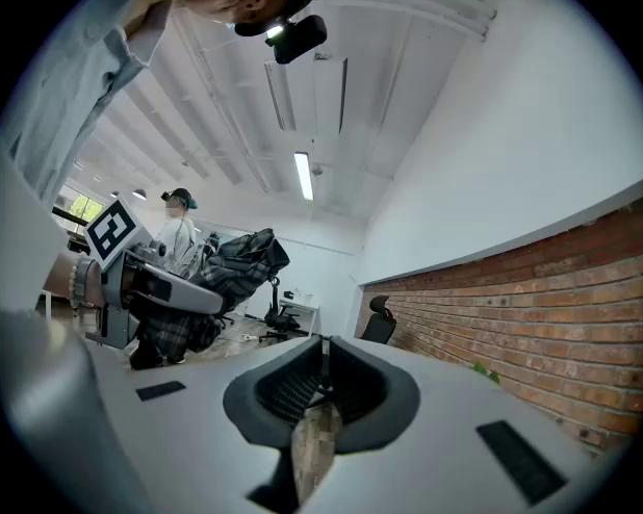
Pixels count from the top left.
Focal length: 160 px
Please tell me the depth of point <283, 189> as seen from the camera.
From the viewpoint of this photo, point <283, 189> is 4.11 m away.
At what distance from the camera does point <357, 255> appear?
Along the camera's viewing axis, point <357, 255> is 3.87 m out.
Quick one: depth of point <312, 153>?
In this image, the depth of point <312, 153> is roughly 2.57 m.
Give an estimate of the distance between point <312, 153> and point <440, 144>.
The Euclidean distance from point <312, 153> to point <440, 144> measures 2.17 m.
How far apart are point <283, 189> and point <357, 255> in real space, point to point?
distance from point <283, 189> to point <357, 255> is roughly 2.69 m
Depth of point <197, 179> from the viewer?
The picture puts point <197, 179> at a depth of 4.39 m.
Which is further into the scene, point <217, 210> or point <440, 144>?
Of point <217, 210> and point <440, 144>, the one farther from the camera is point <217, 210>.
